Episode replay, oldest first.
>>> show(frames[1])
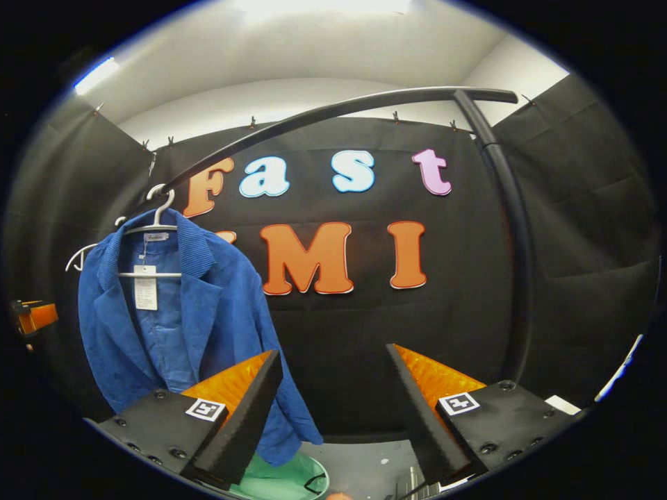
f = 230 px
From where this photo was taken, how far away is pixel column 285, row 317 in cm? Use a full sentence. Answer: Seen from the camera, pixel column 285, row 317 lies at a depth of 85.8 cm.
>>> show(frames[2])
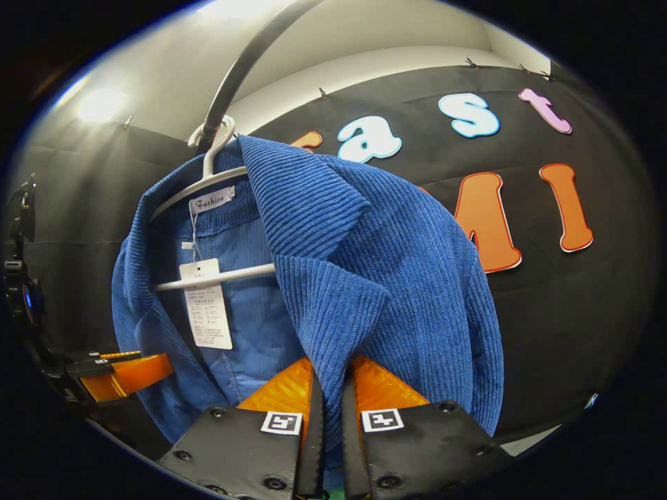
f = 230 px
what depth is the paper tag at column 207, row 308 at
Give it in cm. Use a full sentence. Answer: In this image, the depth of the paper tag at column 207, row 308 is roughly 19.0 cm.
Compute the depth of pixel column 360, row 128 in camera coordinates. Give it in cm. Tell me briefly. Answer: The depth of pixel column 360, row 128 is 75.5 cm.
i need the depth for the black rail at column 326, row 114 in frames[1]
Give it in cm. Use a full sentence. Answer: The distance from the camera to the black rail at column 326, row 114 in frames[1] comes out to 18.1 cm.
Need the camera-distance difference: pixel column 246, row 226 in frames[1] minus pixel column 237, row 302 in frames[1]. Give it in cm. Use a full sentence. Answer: The front-to-back separation from pixel column 237, row 302 in frames[1] back to pixel column 246, row 226 in frames[1] is 52.7 cm.
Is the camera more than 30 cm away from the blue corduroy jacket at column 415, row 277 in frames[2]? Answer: no
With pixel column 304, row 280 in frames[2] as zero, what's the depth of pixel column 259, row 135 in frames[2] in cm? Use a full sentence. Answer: From the viewpoint, pixel column 259, row 135 in frames[2] is farther than pixel column 304, row 280 in frames[2] by approximately 93.8 cm.
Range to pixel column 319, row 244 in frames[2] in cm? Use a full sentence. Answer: The z-distance from the camera to pixel column 319, row 244 in frames[2] is 12.8 cm.
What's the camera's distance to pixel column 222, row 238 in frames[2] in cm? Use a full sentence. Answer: The depth of pixel column 222, row 238 in frames[2] is 18.9 cm.
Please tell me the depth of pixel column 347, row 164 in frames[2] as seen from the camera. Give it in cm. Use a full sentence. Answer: Pixel column 347, row 164 in frames[2] is at a depth of 15.5 cm.
